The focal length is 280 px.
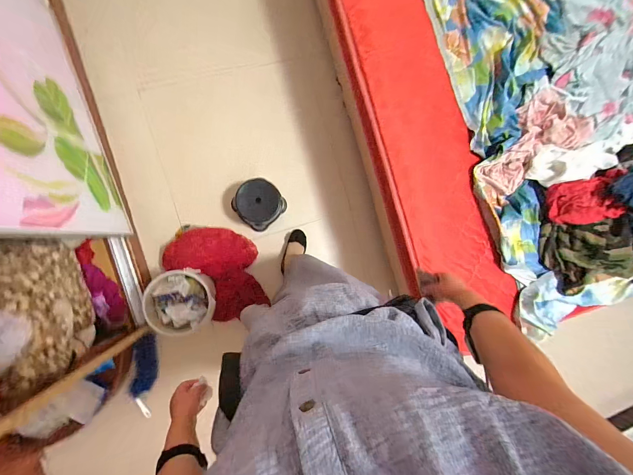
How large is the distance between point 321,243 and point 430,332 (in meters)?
0.943

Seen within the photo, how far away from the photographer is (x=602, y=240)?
0.881 metres

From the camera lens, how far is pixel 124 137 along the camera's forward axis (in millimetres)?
1284

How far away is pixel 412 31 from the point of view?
937 mm

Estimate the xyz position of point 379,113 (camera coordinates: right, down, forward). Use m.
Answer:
(0.211, -0.412, 0.937)

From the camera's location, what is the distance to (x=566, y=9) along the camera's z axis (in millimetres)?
982

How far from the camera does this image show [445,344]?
42.8 cm

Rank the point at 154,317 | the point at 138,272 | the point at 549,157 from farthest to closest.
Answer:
1. the point at 138,272
2. the point at 154,317
3. the point at 549,157

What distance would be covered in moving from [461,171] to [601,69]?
23.60 inches

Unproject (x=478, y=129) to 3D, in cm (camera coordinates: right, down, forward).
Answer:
(54.9, -36.7, 95.2)

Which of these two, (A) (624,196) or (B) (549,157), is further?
(B) (549,157)

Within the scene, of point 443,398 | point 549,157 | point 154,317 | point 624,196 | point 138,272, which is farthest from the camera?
point 138,272

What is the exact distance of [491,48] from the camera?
37.92 inches

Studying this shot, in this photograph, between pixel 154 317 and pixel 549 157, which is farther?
pixel 154 317

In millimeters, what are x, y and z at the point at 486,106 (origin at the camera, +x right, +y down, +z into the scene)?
(586, -453, 970)

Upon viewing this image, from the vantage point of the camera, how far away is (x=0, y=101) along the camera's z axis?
72.1cm

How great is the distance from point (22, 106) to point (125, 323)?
78.6cm

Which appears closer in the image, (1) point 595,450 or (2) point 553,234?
(1) point 595,450

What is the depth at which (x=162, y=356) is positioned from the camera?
1.237 meters

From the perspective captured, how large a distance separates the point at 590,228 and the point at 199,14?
5.394ft

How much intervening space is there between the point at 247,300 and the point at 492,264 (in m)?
0.995

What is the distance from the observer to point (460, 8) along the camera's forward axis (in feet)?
3.101

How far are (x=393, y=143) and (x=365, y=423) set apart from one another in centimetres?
89.0
